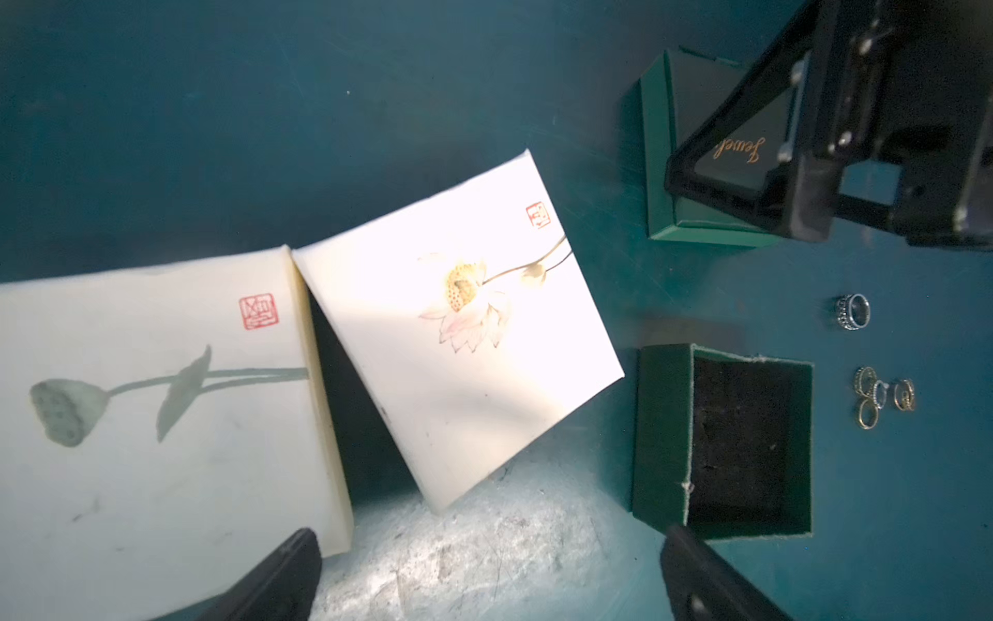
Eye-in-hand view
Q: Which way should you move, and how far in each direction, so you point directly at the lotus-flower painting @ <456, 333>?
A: Approximately 1.2 centimeters left and 3.4 centimeters up.
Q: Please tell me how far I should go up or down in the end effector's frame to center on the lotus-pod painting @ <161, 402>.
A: Go 3.0 centimeters up.
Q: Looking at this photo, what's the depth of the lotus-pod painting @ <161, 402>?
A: It's about 9.3 centimeters away.
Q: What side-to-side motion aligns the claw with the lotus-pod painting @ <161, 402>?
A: Roughly 8.8 centimeters left.
